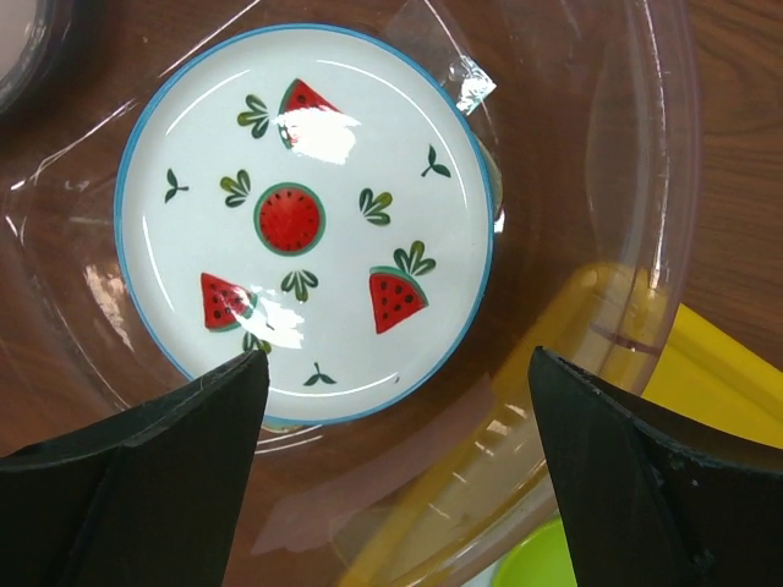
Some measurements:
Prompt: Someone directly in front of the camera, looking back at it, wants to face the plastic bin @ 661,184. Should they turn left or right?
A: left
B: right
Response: A

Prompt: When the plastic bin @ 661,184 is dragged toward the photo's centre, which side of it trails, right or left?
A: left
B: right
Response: B

